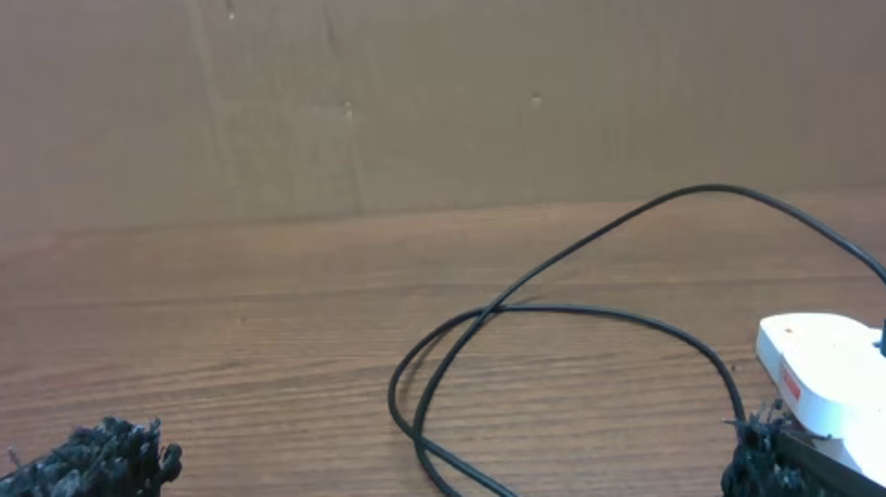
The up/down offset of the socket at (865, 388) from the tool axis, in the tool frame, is 105 mm down.
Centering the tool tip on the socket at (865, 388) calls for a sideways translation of 191 mm right.
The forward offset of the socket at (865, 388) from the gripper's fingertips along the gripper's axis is 146 mm.
